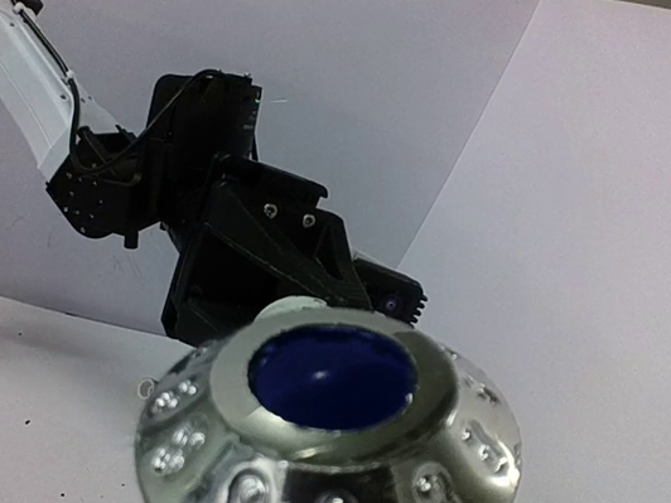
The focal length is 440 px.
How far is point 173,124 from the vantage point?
9.87 inches

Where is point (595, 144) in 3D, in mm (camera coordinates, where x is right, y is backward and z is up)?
(412, -589, 167)

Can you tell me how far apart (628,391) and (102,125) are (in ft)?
2.12

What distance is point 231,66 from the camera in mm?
595

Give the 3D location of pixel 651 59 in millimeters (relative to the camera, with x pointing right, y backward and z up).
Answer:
(504, -517, 300)

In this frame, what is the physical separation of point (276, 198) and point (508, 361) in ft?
1.84

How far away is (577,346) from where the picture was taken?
0.54 meters

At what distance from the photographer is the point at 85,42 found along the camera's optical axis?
1.610ft

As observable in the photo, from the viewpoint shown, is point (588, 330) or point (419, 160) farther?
point (419, 160)

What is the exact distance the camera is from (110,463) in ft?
1.45

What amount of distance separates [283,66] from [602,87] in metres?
0.52

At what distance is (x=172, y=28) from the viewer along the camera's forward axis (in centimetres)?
53.3

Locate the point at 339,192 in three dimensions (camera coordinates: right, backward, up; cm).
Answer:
(0.8, -77.4, 10.6)

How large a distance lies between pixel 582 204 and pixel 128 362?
75.0 centimetres

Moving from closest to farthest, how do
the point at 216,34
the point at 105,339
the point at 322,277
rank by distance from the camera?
the point at 322,277 < the point at 216,34 < the point at 105,339

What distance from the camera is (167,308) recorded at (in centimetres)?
21.1

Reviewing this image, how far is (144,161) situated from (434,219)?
0.68 metres

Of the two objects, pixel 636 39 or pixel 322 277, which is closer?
pixel 322 277

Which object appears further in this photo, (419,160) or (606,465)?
(419,160)

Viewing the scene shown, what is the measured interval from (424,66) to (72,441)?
2.629 ft

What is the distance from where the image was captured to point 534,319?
0.61 m

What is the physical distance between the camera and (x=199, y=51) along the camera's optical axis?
1.853ft

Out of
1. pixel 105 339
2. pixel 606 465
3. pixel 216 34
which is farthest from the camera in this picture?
pixel 105 339
